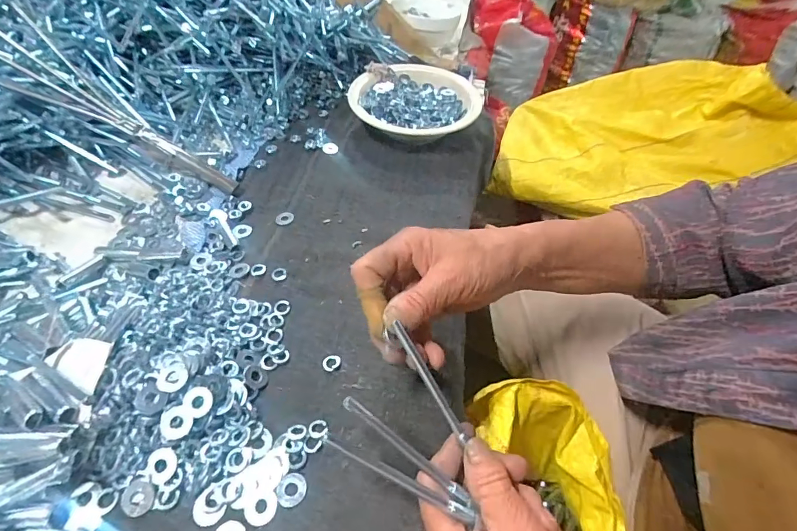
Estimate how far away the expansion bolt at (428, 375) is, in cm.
26.6
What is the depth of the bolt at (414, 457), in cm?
23.7
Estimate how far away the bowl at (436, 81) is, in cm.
58.7
